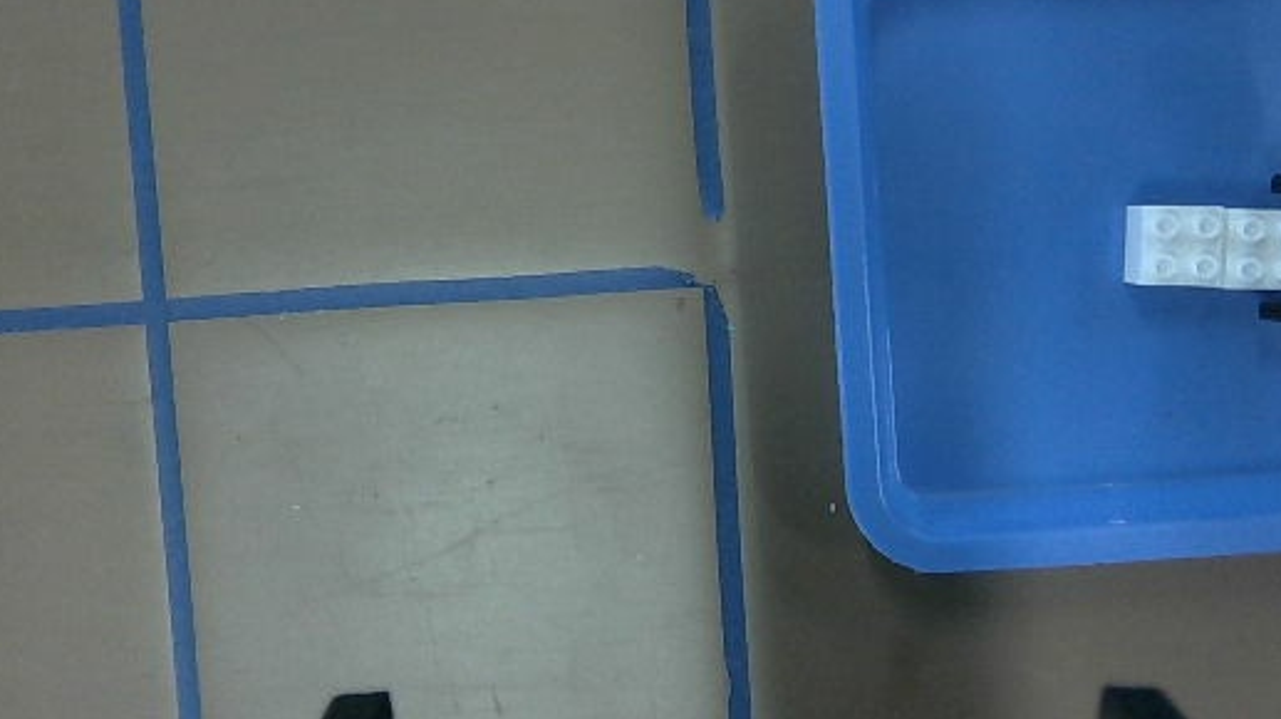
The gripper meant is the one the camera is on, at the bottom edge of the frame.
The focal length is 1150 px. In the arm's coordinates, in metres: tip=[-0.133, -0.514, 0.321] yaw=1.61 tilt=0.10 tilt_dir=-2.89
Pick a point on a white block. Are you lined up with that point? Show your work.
White block: at (1178, 246)
Spot straight below the gripper: (716, 411)
Offset right in the image ≈ 0.186 m
Offset up in the image ≈ 0.067 m
Image right, in the arm's axes = (cos(yaw), sin(yaw)) = (cos(1.61), sin(1.61)) = (-0.039, 0.999)
Image up, in the arm's axes = (-sin(yaw), cos(yaw)) = (-0.999, -0.039)
Move = offset right * image right + offset up * image up = 0.186 * (-0.039, 0.999) + 0.067 * (-0.999, -0.039) = (-0.074, 0.183) m
Goal = tip + move = (-0.133, -0.514) + (-0.074, 0.183) = (-0.207, -0.331) m
Distance to move = sqrt((-0.074)^2 + 0.183^2) = 0.197 m
Lined up (within 0.02 m)? 0.197 >= 0.02, so no
